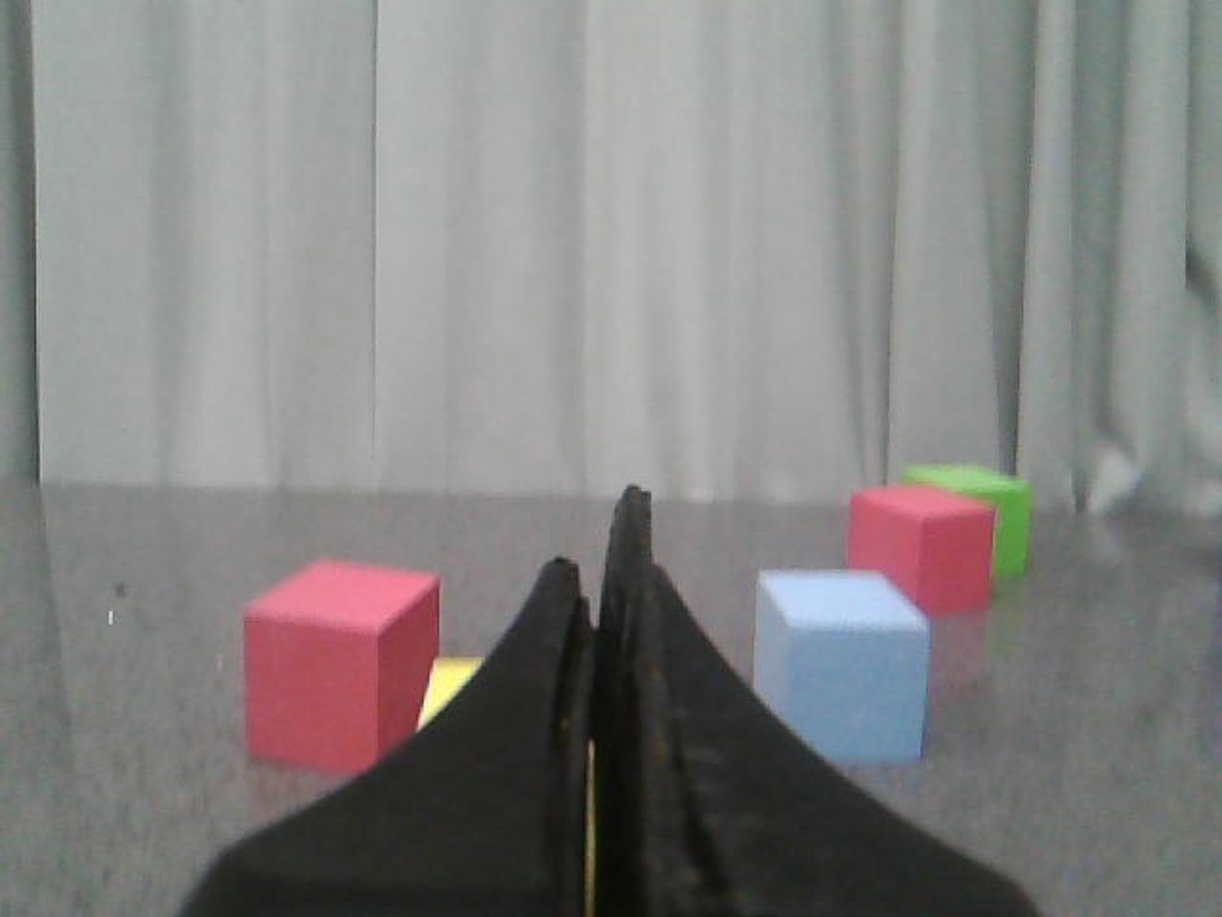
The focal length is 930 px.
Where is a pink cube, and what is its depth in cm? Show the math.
Position in the image: (340, 640)
Edge pixels: (341, 562), (341, 772)
Apparent size = 772 - 562 = 210 px
Actual size ≈ 9.1 cm
Distance = focal length · actual size / apparent size = 930 · 9.1 / 210 = 40.3 cm
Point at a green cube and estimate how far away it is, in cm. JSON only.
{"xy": [978, 482], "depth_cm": 63.8}
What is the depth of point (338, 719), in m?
0.374
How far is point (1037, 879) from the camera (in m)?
0.321
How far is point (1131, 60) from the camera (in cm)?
75.1
